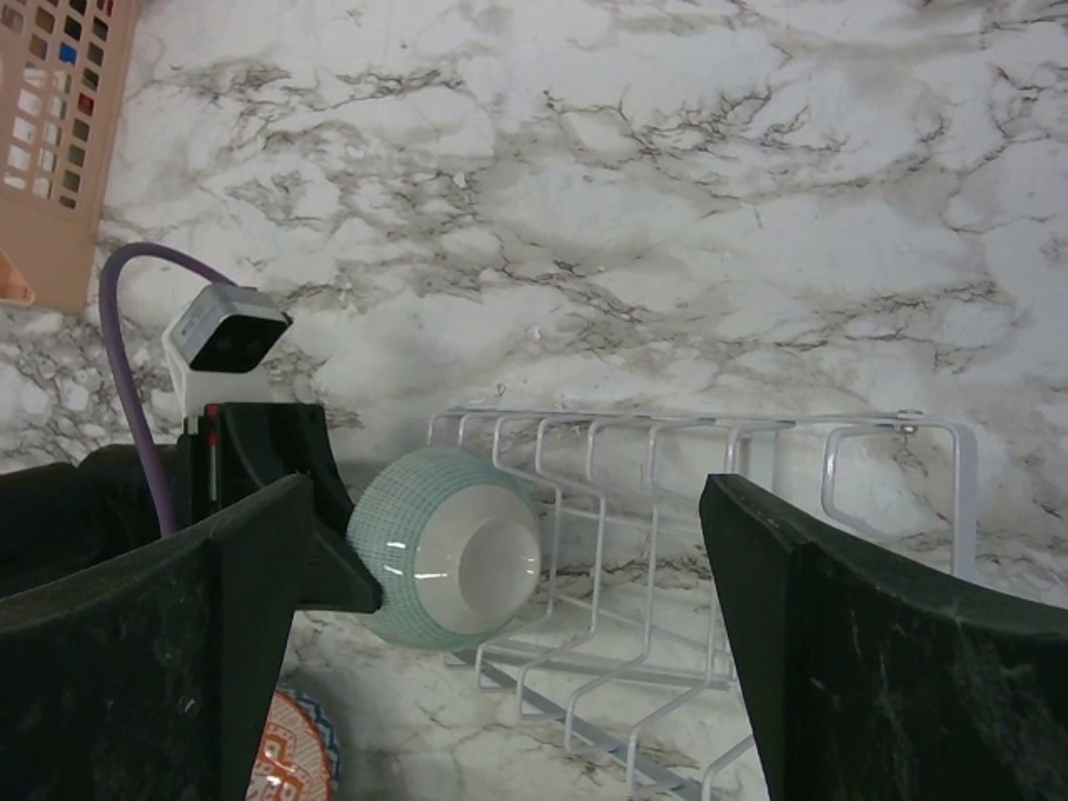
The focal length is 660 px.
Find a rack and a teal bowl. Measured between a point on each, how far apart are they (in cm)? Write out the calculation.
Rack: pixel (613, 479), depth ≈ 42.1 cm
Teal bowl: pixel (443, 526), depth ≈ 30.7 cm
Offset in the image plane ≈ 9.3 cm
Depth offset = 42.1 − 30.7 = 11.4 cm
Straight-line distance = √(offset in the image plane² + depth offset²) = √(9.3² + 11.4²) = 14.7 cm
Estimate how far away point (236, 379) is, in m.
0.35
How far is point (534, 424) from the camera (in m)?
0.44
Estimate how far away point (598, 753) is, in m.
0.41
